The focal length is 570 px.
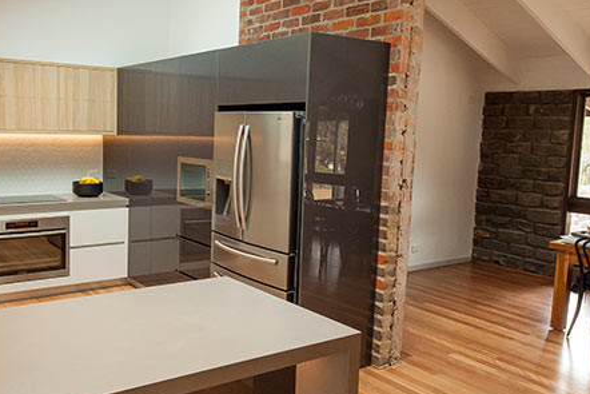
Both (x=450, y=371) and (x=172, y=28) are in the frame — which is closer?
(x=450, y=371)

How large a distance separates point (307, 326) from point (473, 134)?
5906 mm

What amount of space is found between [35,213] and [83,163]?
1162mm

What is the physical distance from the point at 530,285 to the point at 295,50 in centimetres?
437

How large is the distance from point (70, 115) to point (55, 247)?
1.31 meters

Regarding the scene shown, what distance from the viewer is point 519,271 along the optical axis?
23.7 ft

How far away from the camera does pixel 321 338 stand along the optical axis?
1947 millimetres

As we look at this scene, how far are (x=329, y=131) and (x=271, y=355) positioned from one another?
6.63ft

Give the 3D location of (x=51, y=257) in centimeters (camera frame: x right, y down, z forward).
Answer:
(-218, 54, 477)

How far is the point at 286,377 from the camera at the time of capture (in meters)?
2.17

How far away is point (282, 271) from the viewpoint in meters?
3.70

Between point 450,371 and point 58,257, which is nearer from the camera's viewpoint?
point 450,371

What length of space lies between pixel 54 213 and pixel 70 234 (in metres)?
0.25

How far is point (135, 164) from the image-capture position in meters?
5.20

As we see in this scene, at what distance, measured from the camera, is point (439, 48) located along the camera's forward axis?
679 cm

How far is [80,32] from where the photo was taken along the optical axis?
5.43 meters

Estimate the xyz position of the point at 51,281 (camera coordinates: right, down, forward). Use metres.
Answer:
(-2.19, 0.76, 4.80)

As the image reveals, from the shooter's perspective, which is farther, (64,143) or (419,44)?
(64,143)

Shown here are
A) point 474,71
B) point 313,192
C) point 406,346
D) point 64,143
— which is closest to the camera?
point 313,192

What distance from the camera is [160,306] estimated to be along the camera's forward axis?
2.15 meters

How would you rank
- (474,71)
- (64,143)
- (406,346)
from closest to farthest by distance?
(406,346) → (64,143) → (474,71)

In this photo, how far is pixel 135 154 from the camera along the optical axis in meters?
5.20

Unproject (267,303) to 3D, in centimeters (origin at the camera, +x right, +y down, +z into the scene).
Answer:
(-12, 43, 230)
